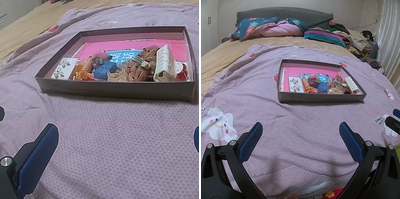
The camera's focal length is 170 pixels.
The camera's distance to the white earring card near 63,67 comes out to thirty-five centimetres.
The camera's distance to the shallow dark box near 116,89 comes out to twenty-seven centimetres.
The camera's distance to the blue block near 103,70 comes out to thirty-one centimetres.
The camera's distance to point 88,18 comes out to sixty-four centimetres.
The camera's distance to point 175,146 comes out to twenty centimetres.
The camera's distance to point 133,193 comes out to seventeen centimetres.
